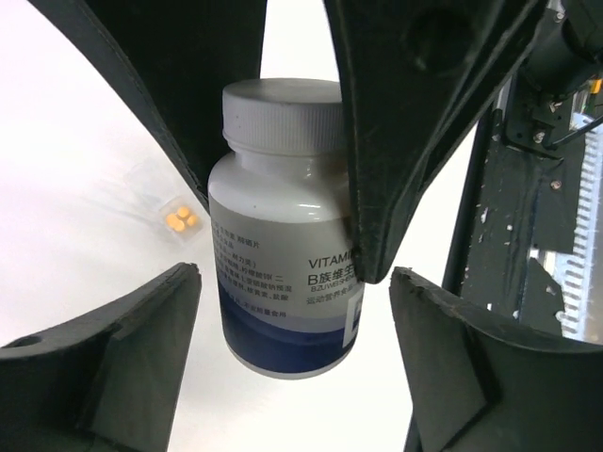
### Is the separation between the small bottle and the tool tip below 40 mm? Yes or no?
No

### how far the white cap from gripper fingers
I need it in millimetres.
81 mm

